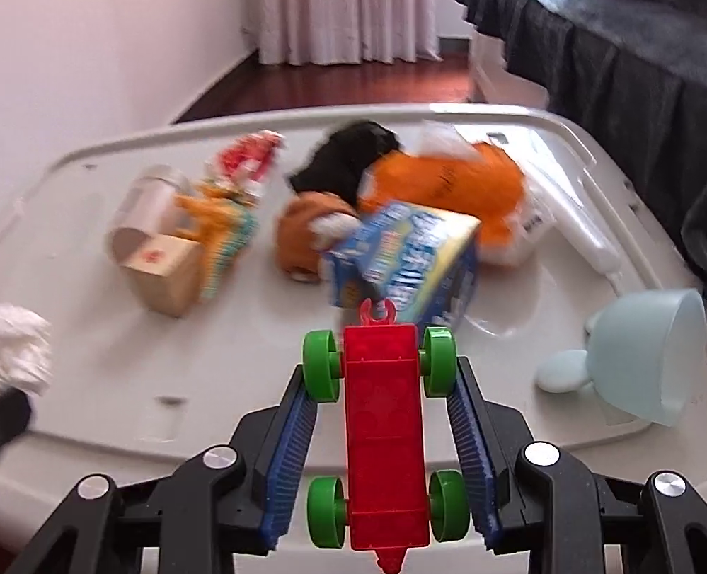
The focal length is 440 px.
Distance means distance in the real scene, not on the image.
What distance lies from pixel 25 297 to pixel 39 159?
0.611 m

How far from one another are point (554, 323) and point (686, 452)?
0.106 metres

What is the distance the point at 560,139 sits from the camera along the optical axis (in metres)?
0.388

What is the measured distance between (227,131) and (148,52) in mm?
880

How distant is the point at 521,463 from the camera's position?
0.072 m

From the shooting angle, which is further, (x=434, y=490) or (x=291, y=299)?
(x=291, y=299)

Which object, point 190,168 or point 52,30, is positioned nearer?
point 190,168

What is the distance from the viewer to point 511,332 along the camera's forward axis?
0.226 m

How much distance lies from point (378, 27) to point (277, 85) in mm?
512

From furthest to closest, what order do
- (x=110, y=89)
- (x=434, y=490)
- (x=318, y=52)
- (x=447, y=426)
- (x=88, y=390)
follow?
(x=318, y=52), (x=110, y=89), (x=88, y=390), (x=447, y=426), (x=434, y=490)

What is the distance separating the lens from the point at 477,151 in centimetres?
26.7

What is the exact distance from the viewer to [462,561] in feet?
0.453

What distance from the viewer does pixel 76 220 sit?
13.84 inches

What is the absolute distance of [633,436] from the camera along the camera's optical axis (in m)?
0.169

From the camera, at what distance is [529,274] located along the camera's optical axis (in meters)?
0.256

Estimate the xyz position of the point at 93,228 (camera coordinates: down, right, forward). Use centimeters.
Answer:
(-5.0, -23.4, 33.8)

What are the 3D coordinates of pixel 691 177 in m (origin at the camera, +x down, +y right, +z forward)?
(-0.079, 0.247, 0.242)

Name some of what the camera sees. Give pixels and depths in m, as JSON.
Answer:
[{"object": "pale blue cup", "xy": [647, 352], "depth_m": 0.146}]
